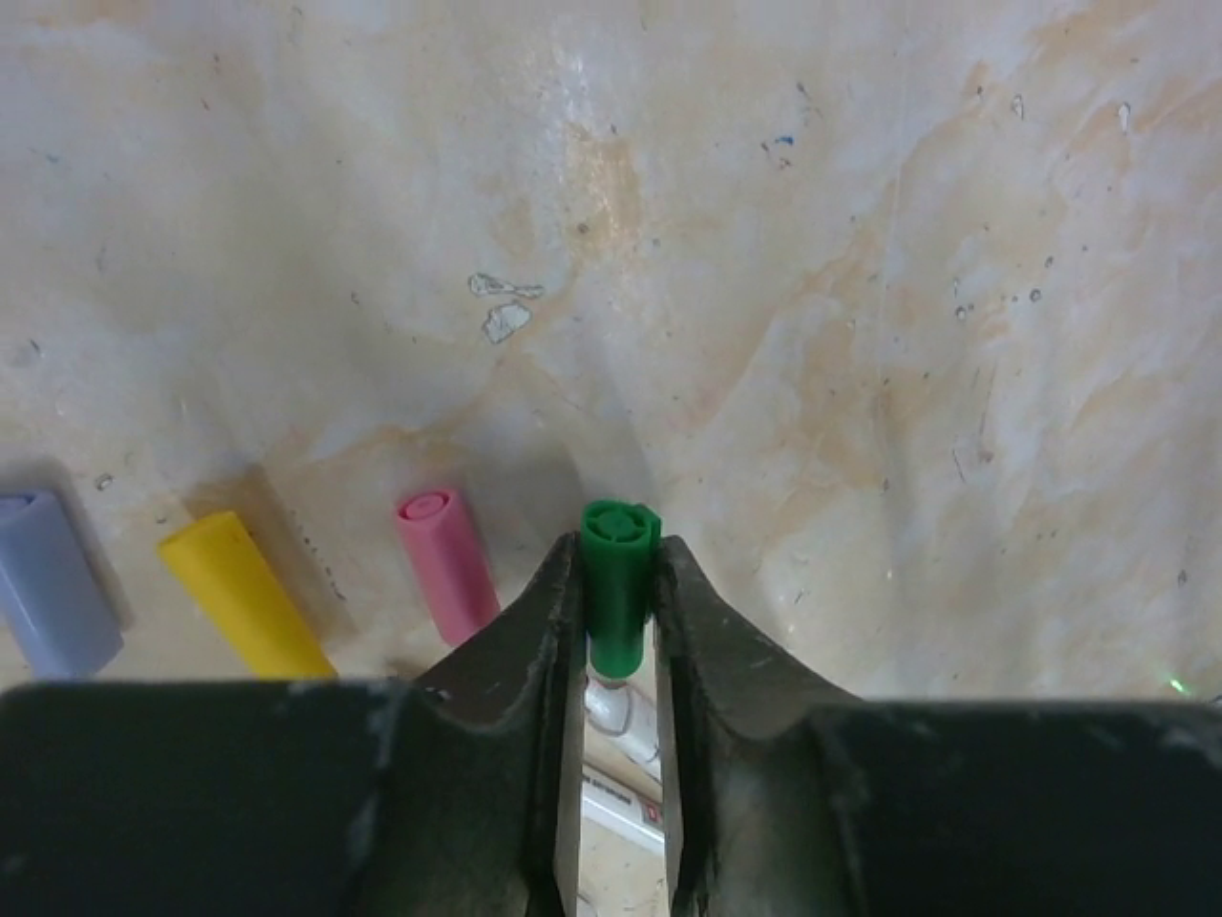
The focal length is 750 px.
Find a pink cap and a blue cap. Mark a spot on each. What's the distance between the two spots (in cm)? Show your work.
Pink cap: at (434, 526), depth ≈ 13.0 cm
Blue cap: at (52, 602), depth ≈ 11.2 cm
Gap in the image plane ≈ 5.5 cm
Depth gap = 13.0 - 11.2 = 1.8 cm
Distance = √(gap in the image plane² + depth gap²) = √(5.5² + 1.8²) = 5.8 cm
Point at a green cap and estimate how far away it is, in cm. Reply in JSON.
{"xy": [621, 533], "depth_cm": 13.1}
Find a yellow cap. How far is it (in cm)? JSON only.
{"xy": [214, 558], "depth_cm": 11.5}
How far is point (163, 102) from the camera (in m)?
0.099
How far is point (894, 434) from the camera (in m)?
0.171
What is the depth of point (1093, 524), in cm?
21.4
